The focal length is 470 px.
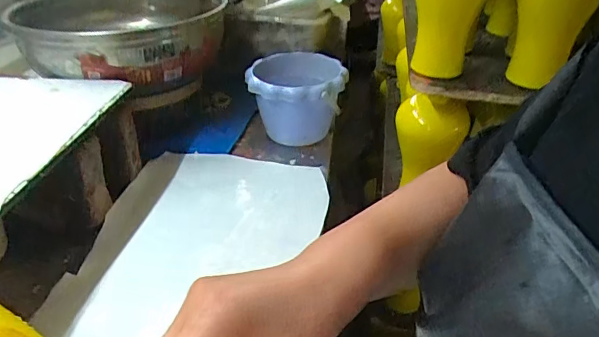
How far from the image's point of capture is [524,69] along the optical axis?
621mm

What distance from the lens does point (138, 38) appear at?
65.3 centimetres

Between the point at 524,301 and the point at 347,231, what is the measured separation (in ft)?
0.437

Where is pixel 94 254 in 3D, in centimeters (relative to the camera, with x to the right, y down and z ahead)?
(-24.1, 10.1, 55.5)

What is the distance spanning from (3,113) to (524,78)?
0.684 metres

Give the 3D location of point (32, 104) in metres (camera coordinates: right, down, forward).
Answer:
(-0.351, -0.084, 0.622)

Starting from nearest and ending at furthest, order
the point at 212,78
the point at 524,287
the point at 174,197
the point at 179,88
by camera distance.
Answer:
the point at 524,287 → the point at 174,197 → the point at 179,88 → the point at 212,78

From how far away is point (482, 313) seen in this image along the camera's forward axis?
248 mm

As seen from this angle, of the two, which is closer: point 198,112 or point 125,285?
point 125,285

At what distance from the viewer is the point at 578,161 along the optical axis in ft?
0.829

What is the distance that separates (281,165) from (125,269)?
0.951ft

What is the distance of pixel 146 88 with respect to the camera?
2.392 feet

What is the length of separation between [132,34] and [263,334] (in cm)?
53.0

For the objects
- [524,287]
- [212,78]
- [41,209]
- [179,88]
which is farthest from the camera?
[212,78]

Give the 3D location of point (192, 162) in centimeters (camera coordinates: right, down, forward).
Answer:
(-16.5, -0.9, 72.6)

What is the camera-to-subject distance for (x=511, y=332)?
228 millimetres

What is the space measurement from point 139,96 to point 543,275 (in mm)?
680

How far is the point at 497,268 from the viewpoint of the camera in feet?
0.801

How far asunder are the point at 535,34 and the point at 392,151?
39.6cm

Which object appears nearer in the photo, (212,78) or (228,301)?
(228,301)

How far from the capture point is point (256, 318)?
0.240 m

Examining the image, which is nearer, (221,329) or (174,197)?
(221,329)

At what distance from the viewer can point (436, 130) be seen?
0.701 meters
